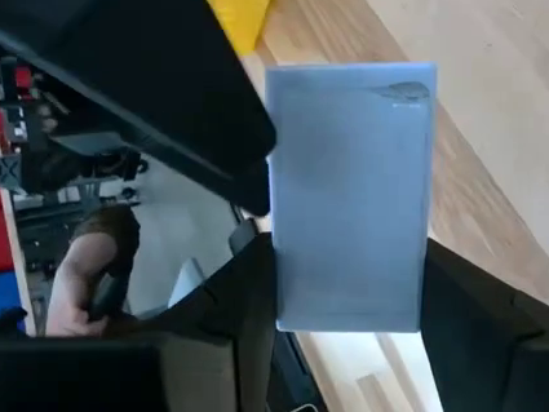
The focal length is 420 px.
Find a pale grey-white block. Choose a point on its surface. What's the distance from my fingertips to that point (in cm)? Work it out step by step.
Where the fingertips would meet: at (347, 253), depth ≈ 10.9 cm
Pale grey-white block: at (352, 199), depth ≈ 8.8 cm
Forward = object depth − fingertip depth = 8.8 − 10.9 = -2.1 cm
Right of the fingertips ≈ -0.1 cm
Down from the fingertips ≈ -1.5 cm
Distance = √(forward² + right² + down²) = √((-2.1)² + (-0.1)² + (-1.5)²) = 2.6 cm
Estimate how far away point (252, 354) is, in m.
0.072
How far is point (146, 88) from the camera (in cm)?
6.5
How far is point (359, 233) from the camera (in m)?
0.090
